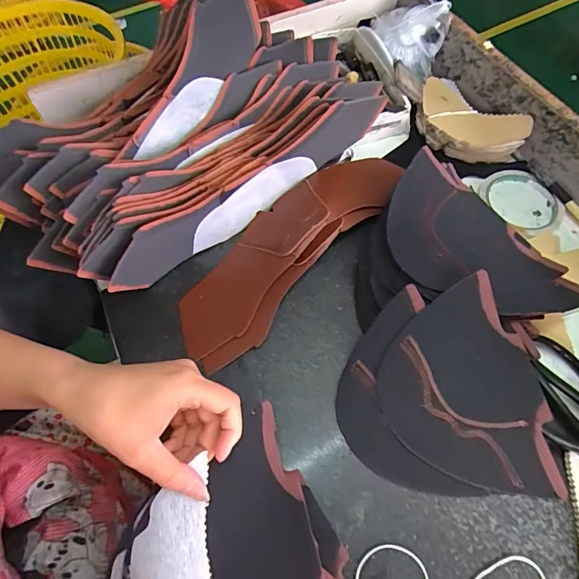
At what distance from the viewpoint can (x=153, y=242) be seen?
38.6 cm

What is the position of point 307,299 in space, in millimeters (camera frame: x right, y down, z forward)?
(18, 9, 422)

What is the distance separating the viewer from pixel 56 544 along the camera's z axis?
0.332 meters

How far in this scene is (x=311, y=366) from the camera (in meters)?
0.395

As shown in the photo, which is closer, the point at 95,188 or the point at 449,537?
the point at 449,537

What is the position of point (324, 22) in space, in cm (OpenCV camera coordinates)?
(4.9, -37.3, 54.2)

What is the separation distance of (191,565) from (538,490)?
270 mm

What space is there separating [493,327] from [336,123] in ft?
0.795

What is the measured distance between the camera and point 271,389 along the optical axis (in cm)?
38.8

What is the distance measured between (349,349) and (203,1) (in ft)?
1.211

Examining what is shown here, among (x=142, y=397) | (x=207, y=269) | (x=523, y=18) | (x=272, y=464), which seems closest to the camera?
(x=142, y=397)

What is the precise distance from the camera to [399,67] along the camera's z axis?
501mm

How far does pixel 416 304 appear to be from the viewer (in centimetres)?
38.1

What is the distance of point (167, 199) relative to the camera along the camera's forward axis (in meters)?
0.392

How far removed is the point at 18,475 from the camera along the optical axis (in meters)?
0.349

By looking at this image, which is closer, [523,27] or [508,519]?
[508,519]

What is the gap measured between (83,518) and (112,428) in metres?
0.144

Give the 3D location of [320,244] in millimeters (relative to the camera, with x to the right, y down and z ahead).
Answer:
(31, -46, 409)

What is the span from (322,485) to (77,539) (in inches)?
7.91

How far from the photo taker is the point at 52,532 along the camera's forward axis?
1.097ft

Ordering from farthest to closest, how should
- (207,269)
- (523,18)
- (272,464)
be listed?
(523,18)
(207,269)
(272,464)

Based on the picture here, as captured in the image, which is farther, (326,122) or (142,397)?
(326,122)

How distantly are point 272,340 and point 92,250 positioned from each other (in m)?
0.186
